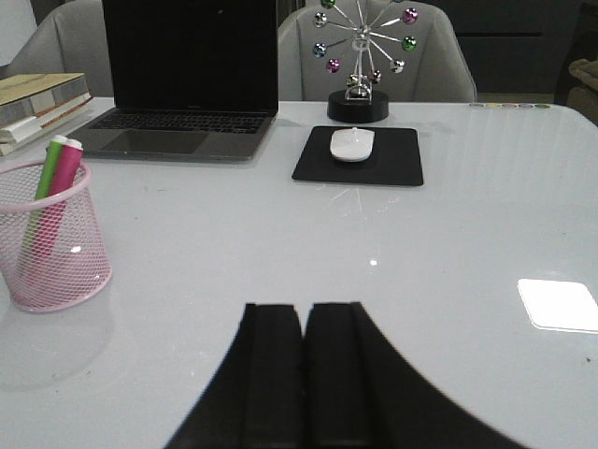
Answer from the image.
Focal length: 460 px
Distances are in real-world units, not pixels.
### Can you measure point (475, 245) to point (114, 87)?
Close to 680 millimetres.

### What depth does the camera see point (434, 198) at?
The depth is 531 millimetres.

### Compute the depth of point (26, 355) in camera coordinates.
Approximately 338 millimetres.

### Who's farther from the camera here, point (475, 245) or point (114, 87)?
Point (114, 87).

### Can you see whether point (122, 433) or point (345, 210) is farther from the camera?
That's point (345, 210).

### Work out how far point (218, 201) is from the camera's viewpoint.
Roughly 536 millimetres from the viewpoint.

